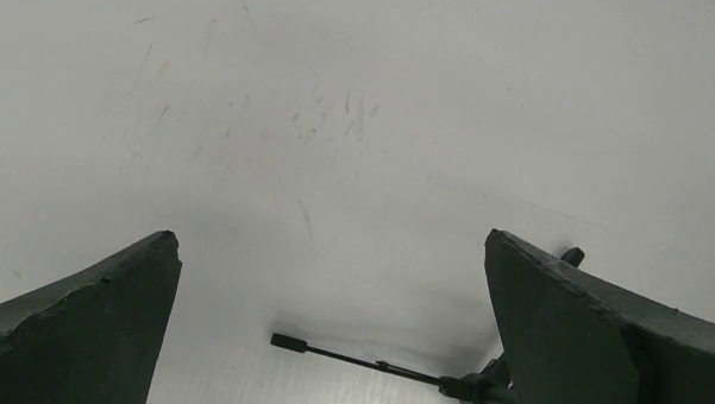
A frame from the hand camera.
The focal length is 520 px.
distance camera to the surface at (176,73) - 35.6 cm
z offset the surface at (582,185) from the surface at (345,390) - 6.0 cm
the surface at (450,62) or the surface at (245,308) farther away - the surface at (450,62)
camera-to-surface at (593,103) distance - 39.9 cm
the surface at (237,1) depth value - 37.7 cm
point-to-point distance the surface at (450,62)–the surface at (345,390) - 24.5 cm
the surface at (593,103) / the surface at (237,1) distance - 28.2 cm
